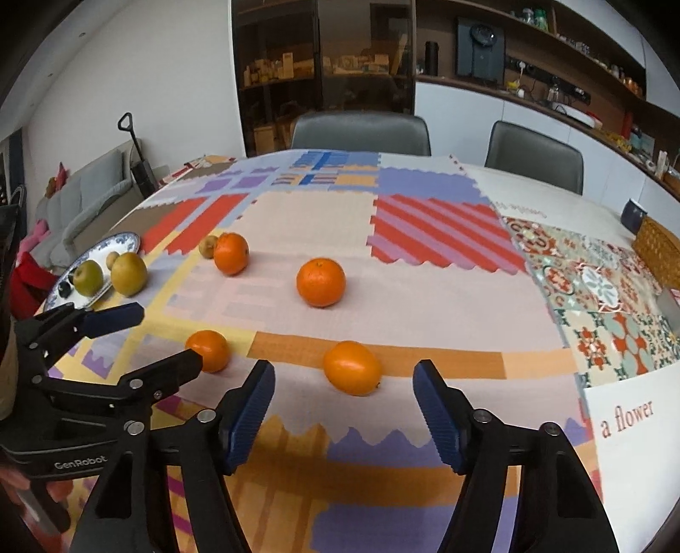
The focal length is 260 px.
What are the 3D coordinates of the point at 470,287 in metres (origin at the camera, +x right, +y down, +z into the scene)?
(0.119, -0.005, 0.226)

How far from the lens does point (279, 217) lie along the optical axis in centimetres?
33.2

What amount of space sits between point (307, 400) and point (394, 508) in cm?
8.7

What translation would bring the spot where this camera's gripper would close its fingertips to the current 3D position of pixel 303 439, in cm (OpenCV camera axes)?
(-2.5, 5.1, 0.9)

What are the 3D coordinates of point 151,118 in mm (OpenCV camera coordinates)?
(-1418, -1288, 1205)

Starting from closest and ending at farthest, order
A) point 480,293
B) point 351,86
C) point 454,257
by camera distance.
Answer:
1. point 480,293
2. point 454,257
3. point 351,86

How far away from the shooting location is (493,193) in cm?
40.4

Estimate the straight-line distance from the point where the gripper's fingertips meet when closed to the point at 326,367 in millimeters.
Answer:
31

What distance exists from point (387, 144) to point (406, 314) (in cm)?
55.2

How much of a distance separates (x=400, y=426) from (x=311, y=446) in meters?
0.055

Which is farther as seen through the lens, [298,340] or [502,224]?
[502,224]

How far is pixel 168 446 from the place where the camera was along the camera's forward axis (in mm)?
60

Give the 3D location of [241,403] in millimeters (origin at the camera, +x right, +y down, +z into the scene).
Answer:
(-37, 39, 83)

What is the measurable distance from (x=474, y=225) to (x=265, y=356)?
298mm

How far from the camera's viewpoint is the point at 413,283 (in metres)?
0.233

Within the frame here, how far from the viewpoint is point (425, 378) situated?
10.4cm

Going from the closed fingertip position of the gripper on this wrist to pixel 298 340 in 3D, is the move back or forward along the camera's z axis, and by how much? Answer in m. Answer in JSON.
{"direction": "forward", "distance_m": 0.062}

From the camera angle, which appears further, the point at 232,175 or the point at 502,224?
the point at 232,175

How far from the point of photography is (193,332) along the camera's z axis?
196mm

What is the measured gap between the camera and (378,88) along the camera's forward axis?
94.0 cm

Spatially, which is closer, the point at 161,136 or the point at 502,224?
the point at 502,224

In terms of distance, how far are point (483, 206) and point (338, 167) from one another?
28.9 centimetres

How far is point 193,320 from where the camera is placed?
206 mm

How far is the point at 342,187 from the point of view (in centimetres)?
40.1

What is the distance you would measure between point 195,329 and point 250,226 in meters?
0.170

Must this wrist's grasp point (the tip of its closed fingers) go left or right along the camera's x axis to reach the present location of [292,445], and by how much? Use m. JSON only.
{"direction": "left", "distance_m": 0.032}

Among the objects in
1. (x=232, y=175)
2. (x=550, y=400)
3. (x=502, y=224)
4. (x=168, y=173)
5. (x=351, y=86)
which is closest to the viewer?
(x=550, y=400)
